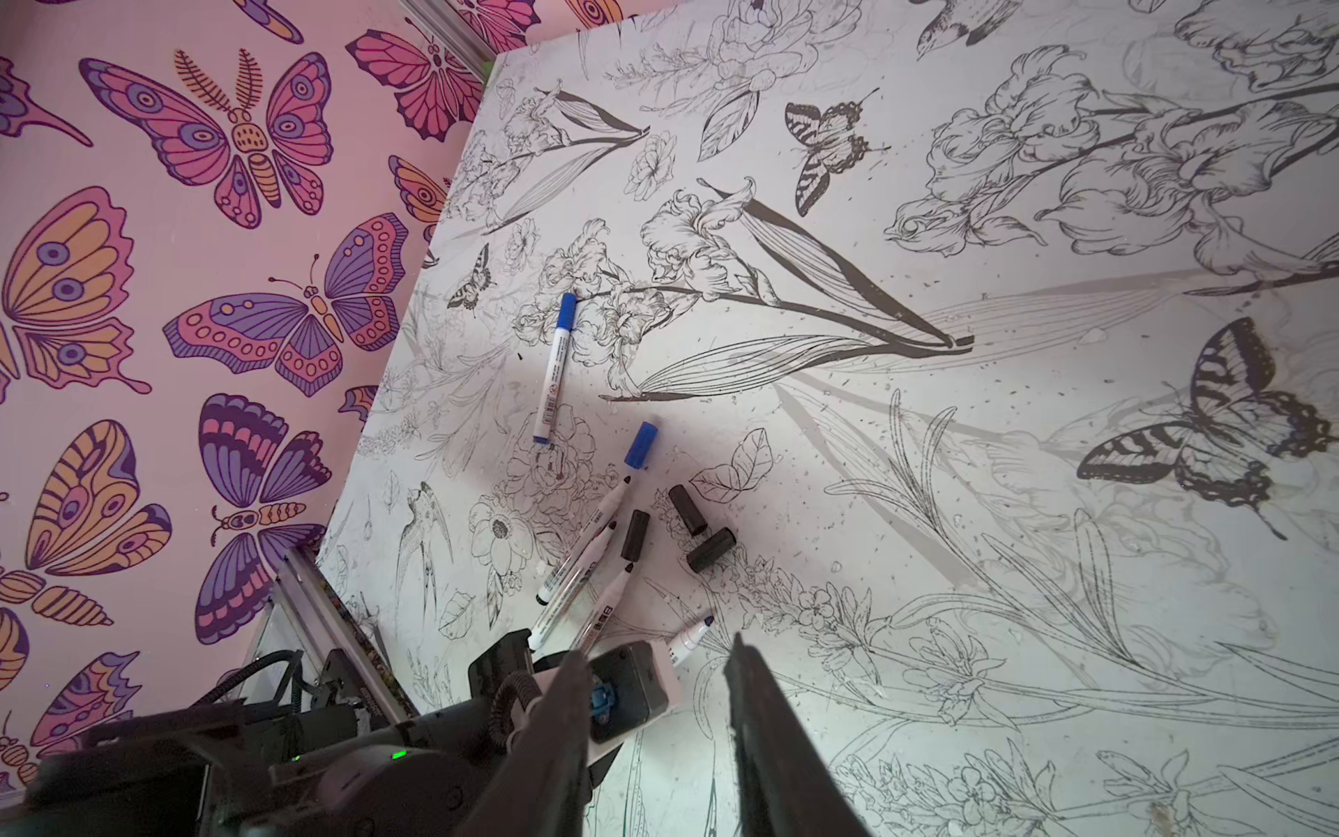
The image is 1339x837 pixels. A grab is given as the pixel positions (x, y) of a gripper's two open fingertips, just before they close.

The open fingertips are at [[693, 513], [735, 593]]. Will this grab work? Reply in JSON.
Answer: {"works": false, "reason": "blocked"}

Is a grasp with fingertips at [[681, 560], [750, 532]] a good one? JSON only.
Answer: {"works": true}

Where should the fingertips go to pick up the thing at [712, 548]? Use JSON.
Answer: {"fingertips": [[686, 576], [743, 518]]}

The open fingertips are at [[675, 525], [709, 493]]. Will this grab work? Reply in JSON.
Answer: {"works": true}

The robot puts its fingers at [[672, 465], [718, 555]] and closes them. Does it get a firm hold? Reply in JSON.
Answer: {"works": false, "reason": "blocked"}

